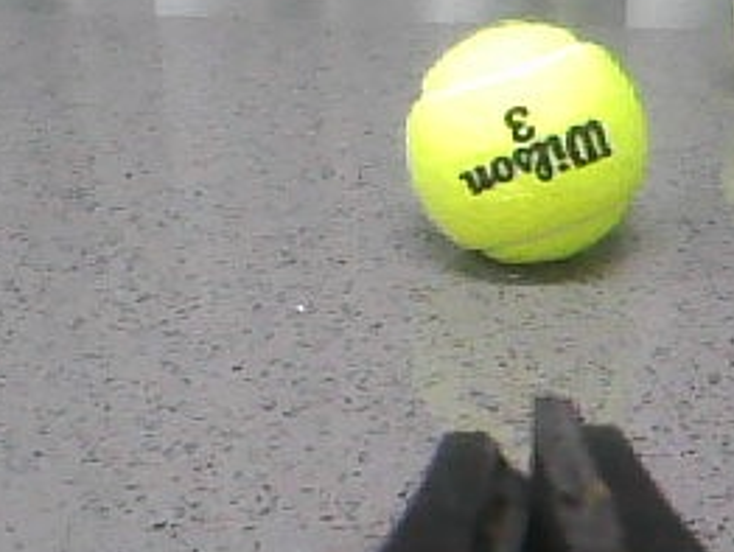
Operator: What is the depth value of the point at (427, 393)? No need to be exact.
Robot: 0.34 m
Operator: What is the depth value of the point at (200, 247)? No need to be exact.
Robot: 0.43 m
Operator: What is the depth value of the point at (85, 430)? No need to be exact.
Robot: 0.33 m
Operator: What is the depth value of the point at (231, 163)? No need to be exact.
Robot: 0.50 m
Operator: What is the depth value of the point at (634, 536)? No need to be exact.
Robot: 0.10 m
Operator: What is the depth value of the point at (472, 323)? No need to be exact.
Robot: 0.37 m
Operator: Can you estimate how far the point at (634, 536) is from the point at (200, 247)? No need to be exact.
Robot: 0.34 m
